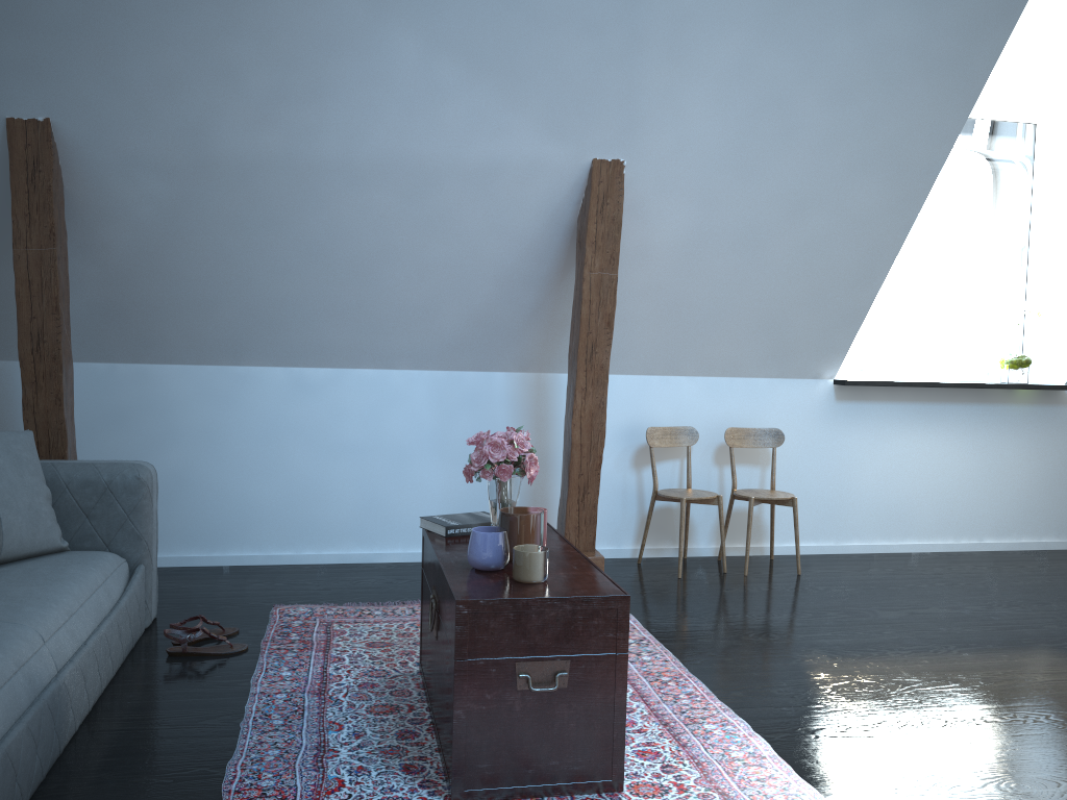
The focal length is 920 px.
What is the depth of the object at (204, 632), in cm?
331.7
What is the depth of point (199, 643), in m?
3.12
